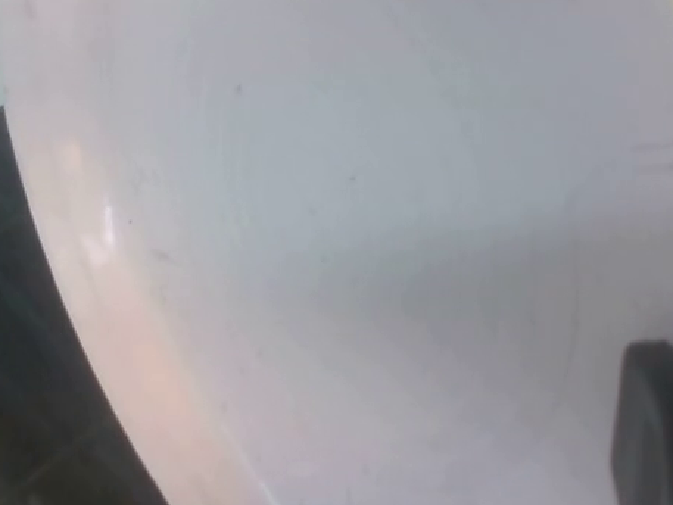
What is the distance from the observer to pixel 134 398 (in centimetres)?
24.6

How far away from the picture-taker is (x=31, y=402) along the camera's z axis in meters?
0.443

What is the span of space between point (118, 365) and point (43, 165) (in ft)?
0.189

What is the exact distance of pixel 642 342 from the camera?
12.1 cm

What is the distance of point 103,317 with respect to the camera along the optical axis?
0.247 m

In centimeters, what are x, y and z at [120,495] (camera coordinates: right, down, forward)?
(-10.0, 11.3, 42.3)

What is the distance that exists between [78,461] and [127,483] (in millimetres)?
26

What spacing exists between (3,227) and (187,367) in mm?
294

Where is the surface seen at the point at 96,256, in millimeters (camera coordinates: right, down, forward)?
(-65, 1, 245)

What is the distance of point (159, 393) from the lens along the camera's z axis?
0.245 meters

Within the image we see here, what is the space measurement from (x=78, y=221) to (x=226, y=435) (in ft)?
0.228

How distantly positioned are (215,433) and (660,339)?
0.485 ft

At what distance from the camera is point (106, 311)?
0.810 feet

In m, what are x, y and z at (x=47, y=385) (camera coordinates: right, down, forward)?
(-0.142, 0.065, 0.449)

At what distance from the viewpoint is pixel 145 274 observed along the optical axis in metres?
0.242

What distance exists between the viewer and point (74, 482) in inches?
16.70

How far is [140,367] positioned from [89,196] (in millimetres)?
48

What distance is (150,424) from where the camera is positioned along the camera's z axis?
0.245m
